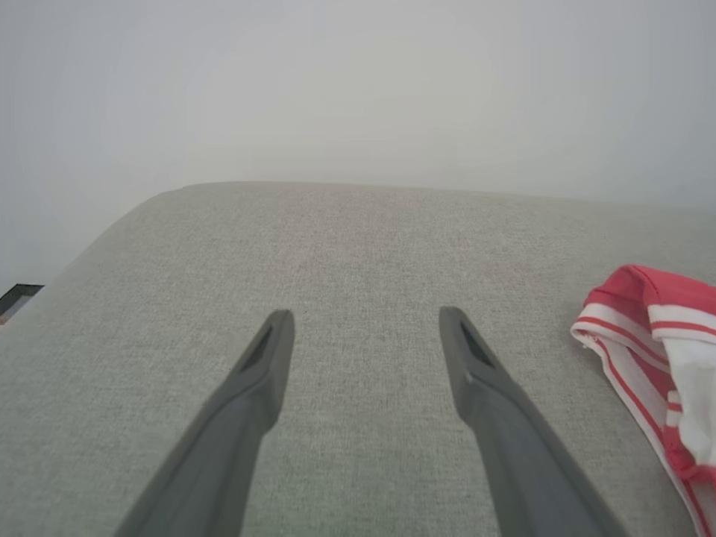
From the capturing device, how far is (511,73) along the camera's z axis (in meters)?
0.519

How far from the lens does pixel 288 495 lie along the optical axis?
0.152m

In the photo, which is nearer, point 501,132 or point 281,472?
point 281,472

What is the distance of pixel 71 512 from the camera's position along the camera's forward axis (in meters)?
0.149

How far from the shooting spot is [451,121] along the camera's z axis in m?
0.563

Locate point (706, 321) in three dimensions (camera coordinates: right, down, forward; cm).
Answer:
(17.2, 2.6, 16.5)

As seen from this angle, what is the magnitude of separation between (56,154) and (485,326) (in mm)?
765

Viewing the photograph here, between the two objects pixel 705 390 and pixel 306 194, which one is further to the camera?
pixel 306 194

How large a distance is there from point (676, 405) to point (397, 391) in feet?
0.462

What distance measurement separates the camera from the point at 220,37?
52.3 cm

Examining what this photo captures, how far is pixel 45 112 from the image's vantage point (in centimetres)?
59.8

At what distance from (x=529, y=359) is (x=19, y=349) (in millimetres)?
320

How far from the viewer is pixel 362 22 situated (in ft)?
1.640

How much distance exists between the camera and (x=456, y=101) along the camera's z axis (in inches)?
21.48

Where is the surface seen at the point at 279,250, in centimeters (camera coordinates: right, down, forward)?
(-6.2, -1.4, 29.7)

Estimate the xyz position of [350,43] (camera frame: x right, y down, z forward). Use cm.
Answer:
(-0.9, -31.4, 51.5)

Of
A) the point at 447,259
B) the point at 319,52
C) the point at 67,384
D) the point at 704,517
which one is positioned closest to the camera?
the point at 704,517

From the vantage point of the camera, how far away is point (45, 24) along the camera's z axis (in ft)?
1.725

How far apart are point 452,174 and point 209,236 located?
42.5 centimetres

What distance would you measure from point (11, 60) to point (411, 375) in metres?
0.762

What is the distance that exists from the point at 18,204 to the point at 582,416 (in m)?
0.944

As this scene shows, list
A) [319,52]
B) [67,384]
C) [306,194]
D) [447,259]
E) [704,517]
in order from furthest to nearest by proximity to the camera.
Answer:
[319,52], [306,194], [447,259], [67,384], [704,517]

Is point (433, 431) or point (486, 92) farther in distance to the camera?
point (486, 92)
